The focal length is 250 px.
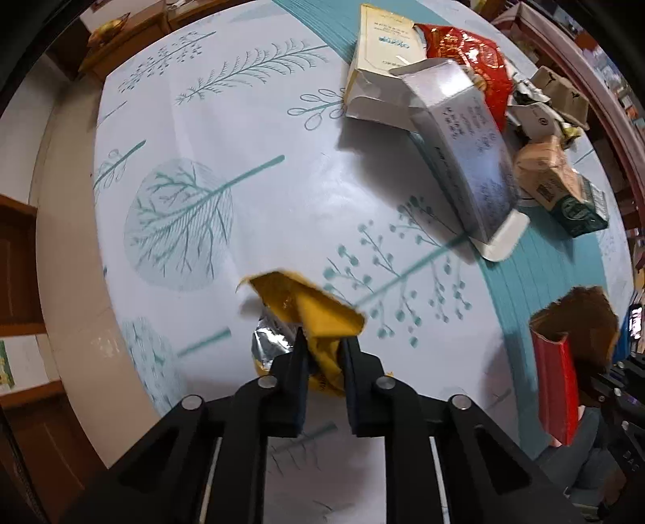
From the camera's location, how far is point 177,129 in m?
0.141

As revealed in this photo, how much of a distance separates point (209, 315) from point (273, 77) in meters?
0.181

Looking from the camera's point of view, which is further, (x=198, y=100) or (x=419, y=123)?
(x=198, y=100)

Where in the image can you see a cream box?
(383, 53)

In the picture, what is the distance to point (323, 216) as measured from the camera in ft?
0.454

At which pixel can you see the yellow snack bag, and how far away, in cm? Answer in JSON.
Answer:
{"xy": [310, 310], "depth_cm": 10.5}

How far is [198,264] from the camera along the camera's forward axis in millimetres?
133

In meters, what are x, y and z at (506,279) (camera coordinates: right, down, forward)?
(0.131, 0.004, 0.140)

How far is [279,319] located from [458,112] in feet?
0.481

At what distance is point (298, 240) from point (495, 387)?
17.1 cm

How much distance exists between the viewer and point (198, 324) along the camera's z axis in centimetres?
13.0

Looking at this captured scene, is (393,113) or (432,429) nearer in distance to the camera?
(432,429)

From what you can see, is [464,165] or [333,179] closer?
[464,165]

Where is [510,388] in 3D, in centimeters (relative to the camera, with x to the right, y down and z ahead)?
(14.4, 8.8, 13.3)

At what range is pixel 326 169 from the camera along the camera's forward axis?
0.464 ft

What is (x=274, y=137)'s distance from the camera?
0.142 m

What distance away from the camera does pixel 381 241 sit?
138mm

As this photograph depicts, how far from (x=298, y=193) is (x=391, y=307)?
0.277ft

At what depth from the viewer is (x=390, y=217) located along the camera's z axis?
0.140 m
